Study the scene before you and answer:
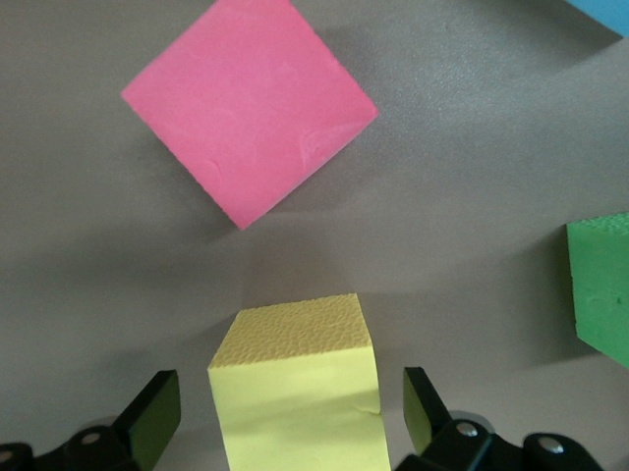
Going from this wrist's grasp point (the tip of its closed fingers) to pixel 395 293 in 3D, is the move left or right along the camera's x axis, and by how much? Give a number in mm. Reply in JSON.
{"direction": "right", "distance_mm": 51}

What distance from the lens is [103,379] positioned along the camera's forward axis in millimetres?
201

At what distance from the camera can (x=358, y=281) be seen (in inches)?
7.54

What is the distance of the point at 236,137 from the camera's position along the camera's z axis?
0.122 metres

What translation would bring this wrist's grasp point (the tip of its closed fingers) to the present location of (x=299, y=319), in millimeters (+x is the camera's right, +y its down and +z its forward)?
(3, -23, 7)

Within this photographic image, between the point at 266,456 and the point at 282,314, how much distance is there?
0.060 metres

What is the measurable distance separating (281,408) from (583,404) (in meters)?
0.169

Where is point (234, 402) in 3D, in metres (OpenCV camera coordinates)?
(-0.030, 0.061, 0.138)

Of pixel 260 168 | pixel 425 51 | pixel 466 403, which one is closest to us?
pixel 260 168

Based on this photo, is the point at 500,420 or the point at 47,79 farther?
the point at 500,420

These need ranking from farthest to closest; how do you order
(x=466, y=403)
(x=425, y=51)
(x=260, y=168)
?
1. (x=466, y=403)
2. (x=425, y=51)
3. (x=260, y=168)

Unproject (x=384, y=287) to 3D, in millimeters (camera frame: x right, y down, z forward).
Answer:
(34, 26, 192)

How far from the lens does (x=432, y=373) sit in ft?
0.653

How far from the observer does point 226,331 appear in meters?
0.197

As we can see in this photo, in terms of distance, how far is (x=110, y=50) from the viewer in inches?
6.86

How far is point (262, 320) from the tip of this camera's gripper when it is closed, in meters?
0.028

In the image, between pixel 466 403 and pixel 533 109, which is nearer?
pixel 533 109

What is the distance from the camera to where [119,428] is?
11.2 cm

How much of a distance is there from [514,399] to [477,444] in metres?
0.126

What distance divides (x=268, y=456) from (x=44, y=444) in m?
0.152

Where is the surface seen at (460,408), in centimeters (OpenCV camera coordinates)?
(7.7, 9.2, 20.2)

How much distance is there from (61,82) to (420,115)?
0.169 metres

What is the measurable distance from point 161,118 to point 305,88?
4.7 centimetres

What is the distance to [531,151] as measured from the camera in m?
0.180

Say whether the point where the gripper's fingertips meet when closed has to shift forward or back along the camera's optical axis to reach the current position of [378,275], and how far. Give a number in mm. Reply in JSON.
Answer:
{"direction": "forward", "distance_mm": 27}

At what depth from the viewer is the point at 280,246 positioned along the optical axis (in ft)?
0.620

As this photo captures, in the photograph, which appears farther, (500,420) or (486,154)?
(500,420)
